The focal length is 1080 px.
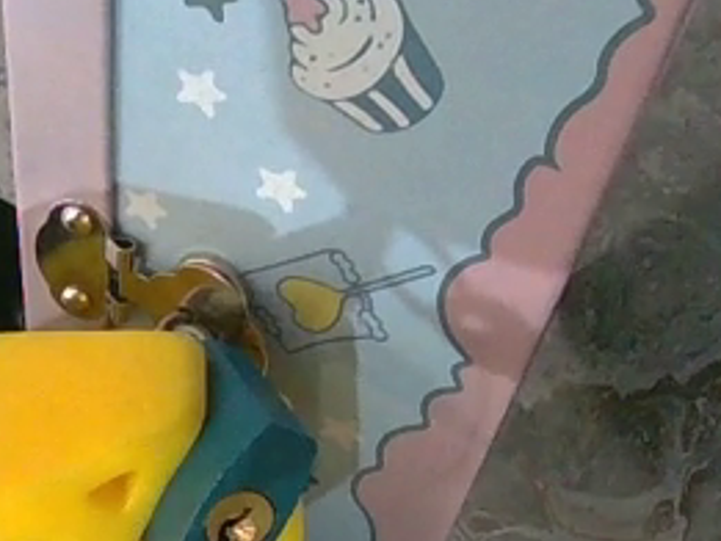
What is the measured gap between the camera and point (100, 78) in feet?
0.41

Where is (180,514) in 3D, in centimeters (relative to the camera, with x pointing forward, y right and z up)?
(12.5, -2.1, -2.9)

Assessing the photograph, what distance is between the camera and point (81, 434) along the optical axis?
12.3 centimetres

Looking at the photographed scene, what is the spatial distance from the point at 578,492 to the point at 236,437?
148 mm

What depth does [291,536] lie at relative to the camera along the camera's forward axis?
5.55 inches

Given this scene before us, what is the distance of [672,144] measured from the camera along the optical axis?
0.27 metres

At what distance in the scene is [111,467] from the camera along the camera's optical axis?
0.12m

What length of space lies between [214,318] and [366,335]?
2.1 cm

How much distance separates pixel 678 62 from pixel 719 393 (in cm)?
8.7

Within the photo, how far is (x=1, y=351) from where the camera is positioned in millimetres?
131

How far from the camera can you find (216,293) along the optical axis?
0.14 m

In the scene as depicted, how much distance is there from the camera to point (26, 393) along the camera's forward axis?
0.417ft

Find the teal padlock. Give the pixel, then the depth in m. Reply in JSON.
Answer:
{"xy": [233, 456], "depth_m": 0.126}

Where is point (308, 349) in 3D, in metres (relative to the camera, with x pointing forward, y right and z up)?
(0.140, -0.007, -0.010)
